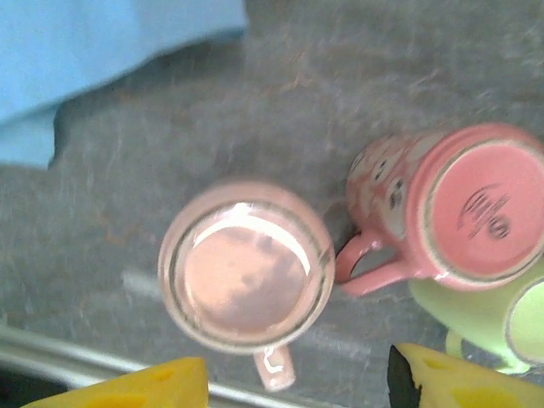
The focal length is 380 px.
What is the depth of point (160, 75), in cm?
26.5
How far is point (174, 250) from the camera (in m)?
0.172
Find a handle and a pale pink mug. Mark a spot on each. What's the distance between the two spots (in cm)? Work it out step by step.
Handle: at (273, 361), depth: about 20.7 cm
Pale pink mug: at (463, 201), depth: about 18.9 cm
Gap across the image: about 12.8 cm
Depth gap = 20.7 - 18.9 = 1.8 cm
Straight-line distance = sqrt(gap across the image^2 + depth gap^2) = sqrt(12.8^2 + 1.8^2) = 12.9 cm
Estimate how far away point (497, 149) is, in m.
0.182
